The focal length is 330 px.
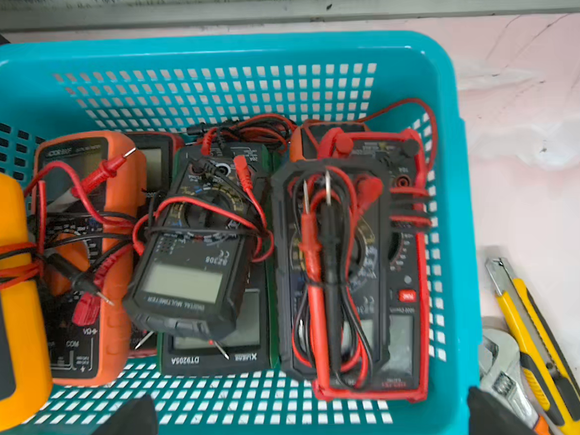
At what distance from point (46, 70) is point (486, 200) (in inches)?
15.31

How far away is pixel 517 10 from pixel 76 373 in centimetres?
52.5

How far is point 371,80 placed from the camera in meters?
0.263

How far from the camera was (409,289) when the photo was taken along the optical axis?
21.9cm

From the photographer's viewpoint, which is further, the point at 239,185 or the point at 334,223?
the point at 239,185

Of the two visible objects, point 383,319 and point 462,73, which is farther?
point 462,73

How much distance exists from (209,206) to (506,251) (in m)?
0.278

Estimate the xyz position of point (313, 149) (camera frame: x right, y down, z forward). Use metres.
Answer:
(0.021, -0.054, 0.285)

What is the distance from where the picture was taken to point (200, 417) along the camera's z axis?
0.227 m

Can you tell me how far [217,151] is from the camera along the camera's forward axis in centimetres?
27.9

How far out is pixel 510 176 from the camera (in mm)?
319

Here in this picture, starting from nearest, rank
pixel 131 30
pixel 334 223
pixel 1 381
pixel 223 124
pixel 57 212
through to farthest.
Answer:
pixel 334 223, pixel 1 381, pixel 57 212, pixel 223 124, pixel 131 30

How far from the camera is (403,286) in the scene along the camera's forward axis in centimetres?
21.9

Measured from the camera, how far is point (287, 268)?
18.3 centimetres

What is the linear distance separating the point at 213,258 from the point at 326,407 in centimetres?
12.5

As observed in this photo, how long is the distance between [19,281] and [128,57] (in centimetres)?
15.6

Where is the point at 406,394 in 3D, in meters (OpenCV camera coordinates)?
(0.078, 0.110, 0.216)

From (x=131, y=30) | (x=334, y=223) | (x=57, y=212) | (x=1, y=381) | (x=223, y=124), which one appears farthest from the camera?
(x=131, y=30)

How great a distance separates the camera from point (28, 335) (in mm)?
204

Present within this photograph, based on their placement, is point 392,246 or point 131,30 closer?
point 392,246

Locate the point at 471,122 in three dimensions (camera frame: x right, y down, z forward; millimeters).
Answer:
(185, -89, 331)

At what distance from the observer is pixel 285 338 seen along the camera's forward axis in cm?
18.8

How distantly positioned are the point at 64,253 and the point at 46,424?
106 millimetres
